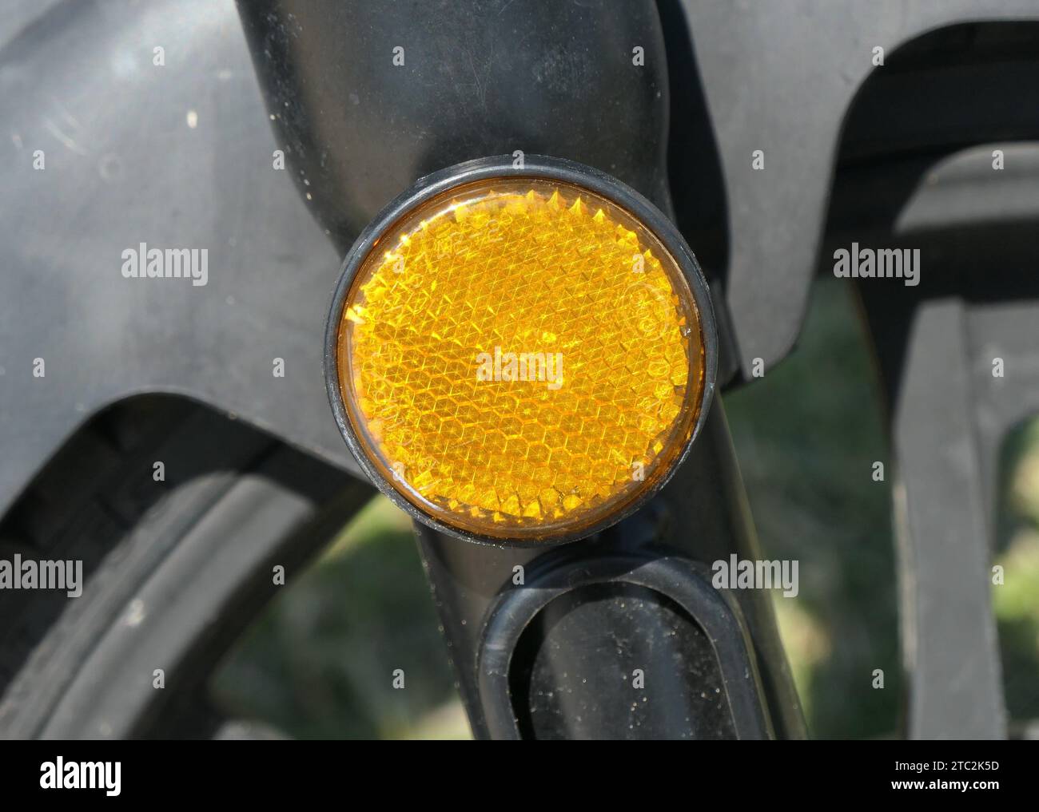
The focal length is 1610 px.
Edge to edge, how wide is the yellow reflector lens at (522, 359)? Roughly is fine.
around 6 centimetres

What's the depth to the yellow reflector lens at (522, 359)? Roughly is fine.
around 24 centimetres

